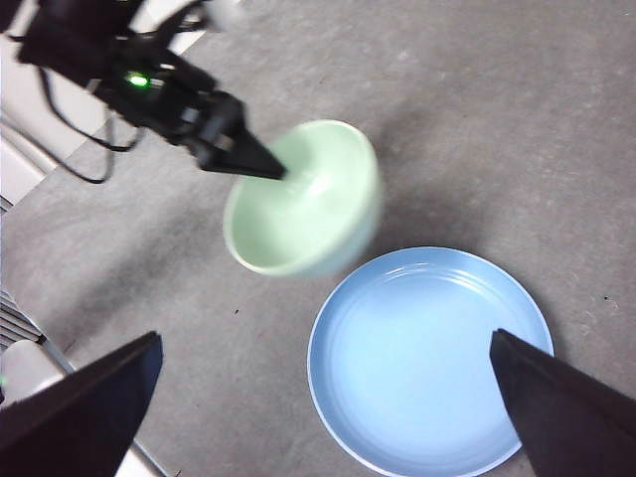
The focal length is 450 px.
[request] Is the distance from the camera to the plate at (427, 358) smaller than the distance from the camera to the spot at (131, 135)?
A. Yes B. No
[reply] A. Yes
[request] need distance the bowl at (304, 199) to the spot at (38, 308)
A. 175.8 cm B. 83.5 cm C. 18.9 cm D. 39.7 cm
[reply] D. 39.7 cm
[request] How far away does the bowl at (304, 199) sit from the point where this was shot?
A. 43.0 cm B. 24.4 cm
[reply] A. 43.0 cm
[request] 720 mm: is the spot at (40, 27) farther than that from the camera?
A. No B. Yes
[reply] A. No
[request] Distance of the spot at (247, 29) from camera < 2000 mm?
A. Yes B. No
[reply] A. Yes
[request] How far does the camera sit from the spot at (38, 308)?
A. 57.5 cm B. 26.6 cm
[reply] A. 57.5 cm
